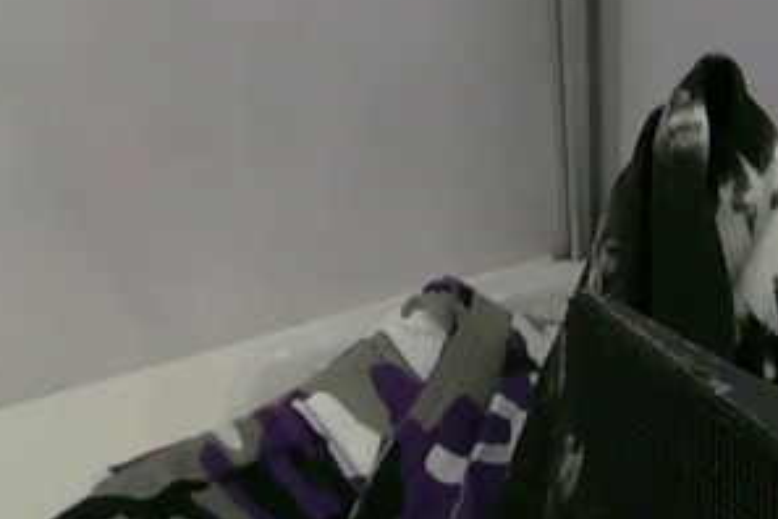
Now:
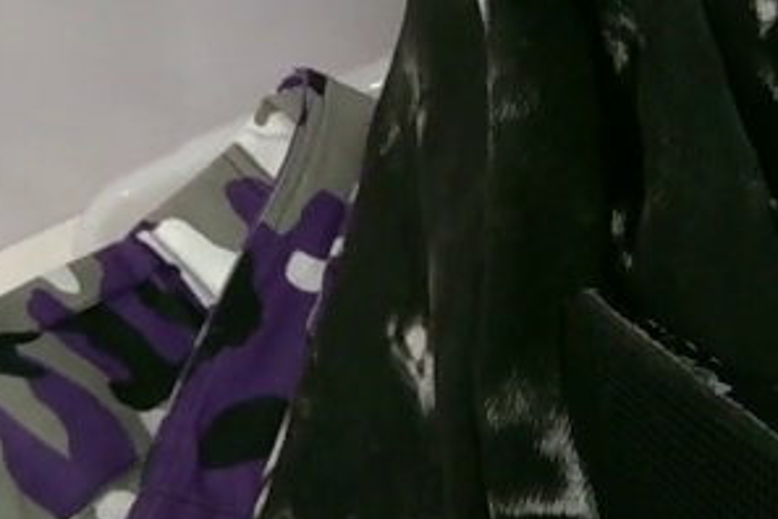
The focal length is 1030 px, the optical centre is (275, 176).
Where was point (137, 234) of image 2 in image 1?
[291, 401]
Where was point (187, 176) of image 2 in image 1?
[334, 353]
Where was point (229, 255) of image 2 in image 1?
[373, 435]
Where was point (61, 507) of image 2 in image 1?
out of view
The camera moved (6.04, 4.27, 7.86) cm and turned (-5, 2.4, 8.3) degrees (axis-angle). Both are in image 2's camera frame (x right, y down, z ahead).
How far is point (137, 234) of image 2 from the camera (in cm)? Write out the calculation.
Same point in image 1: (291, 401)
Lens distortion: small
Without the rotation = (291, 401) rotated by (5, -2.4, -8.3) degrees = (273, 307)
Shift in x = 273 - 137 = 136 px
Pixels from centre = 273 - 275 = -2 px
Depth = (focal length · move right - pixels from centre · move ahead) / shift = (1030 · 6.04 - (-2) · 7.86) / 136 = (6221.2 - (-15.72)) / 136 = 6236.92 / 136 = 45.9 cm
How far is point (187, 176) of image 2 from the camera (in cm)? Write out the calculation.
Same point in image 1: (334, 353)
Lens distortion: small
Without the rotation = (334, 353) rotated by (5, -2.4, -8.3) degrees = (309, 255)
Shift in x = 309 - 187 = 122 px
Pixels from centre = 309 - 275 = 34 px
Depth = (focal length · move right - pixels from centre · move ahead) / shift = (1030 · 6.04 - 34 · 7.86) / 122 = (6221.2 - 267.24) / 122 = 5953.96 / 122 = 48.8 cm
